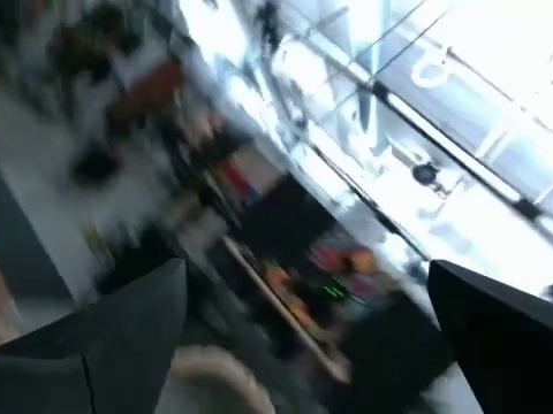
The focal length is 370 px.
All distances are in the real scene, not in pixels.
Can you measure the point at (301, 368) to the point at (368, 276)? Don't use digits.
eighty-five centimetres
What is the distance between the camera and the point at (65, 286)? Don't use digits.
two hundred nine centimetres
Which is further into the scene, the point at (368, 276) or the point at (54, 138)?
the point at (54, 138)
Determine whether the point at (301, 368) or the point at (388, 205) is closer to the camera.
the point at (301, 368)
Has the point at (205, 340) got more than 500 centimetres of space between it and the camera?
no
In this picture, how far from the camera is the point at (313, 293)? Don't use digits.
two hundred eighty-four centimetres
